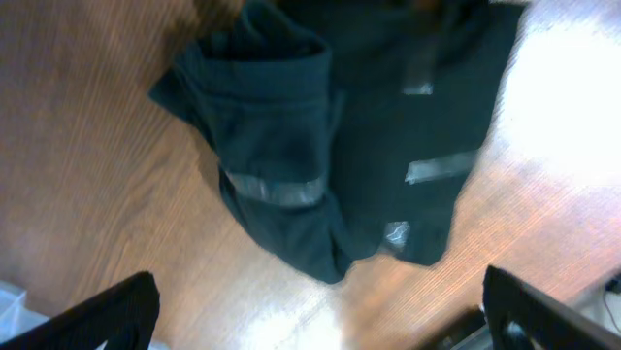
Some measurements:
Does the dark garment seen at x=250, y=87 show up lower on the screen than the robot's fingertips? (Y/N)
N
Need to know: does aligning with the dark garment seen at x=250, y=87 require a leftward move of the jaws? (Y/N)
Y
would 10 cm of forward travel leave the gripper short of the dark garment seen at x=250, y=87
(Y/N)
N
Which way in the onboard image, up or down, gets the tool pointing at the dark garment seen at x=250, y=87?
Up
